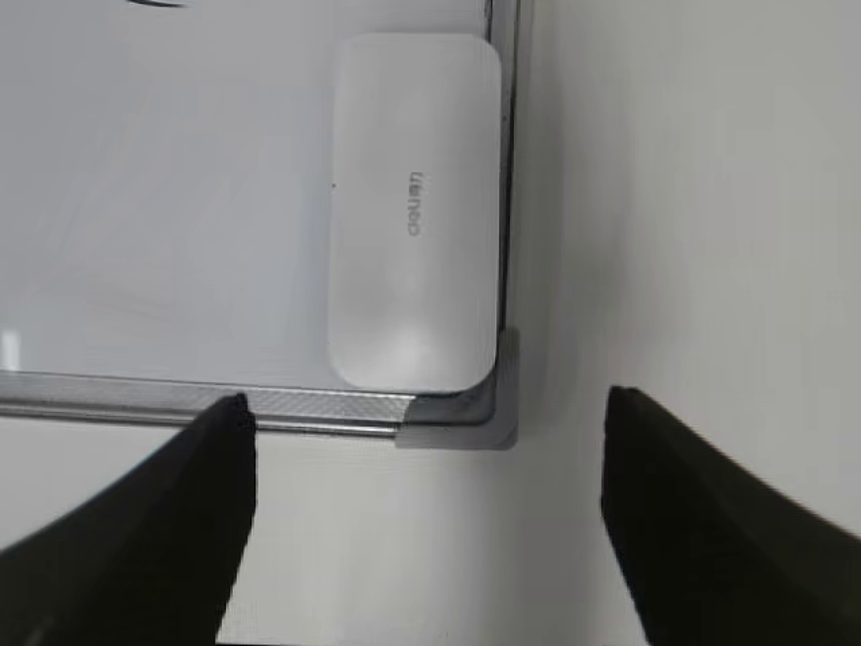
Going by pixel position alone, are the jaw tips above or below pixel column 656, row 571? The jaw tips appear above pixel column 656, row 571 in the photo.
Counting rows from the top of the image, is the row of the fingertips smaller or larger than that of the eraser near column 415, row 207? The row number is larger for the fingertips.
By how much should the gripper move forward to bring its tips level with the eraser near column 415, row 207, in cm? 13.2 cm or so.
